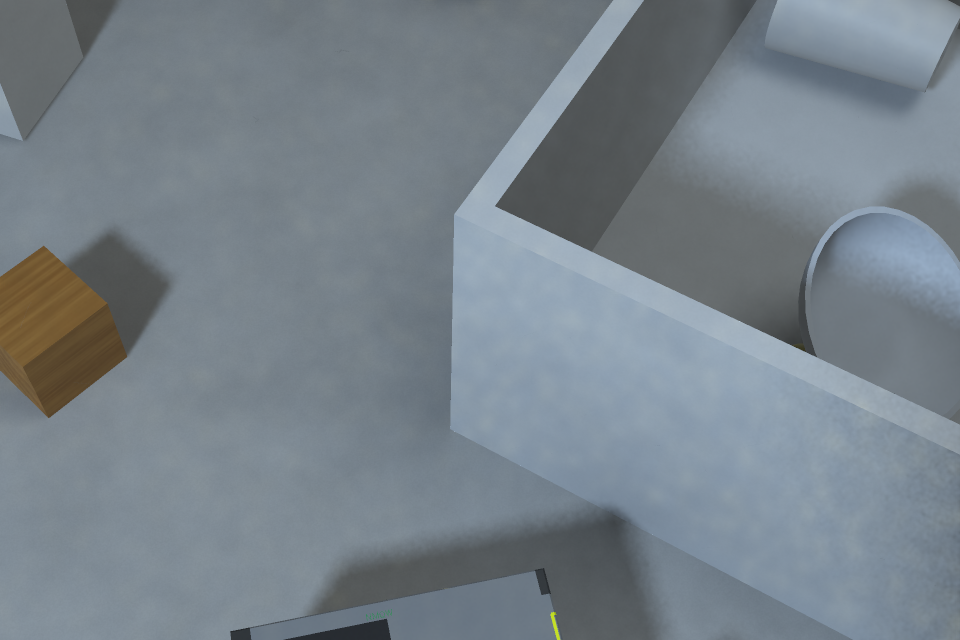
need distance the point at 824,343 to the bowl near 886,306
1. 11mm 2. 22mm 3. 45mm
3. 45mm
If you measured straight from the cube near 54,332 to the point at 504,373 with a ruler, what would you get?
1. 210mm 2. 98mm
1. 210mm
Straight-line distance, the point at 26,323 to the point at 553,424?
1. 775mm 2. 247mm 3. 437mm 4. 140mm
2. 247mm
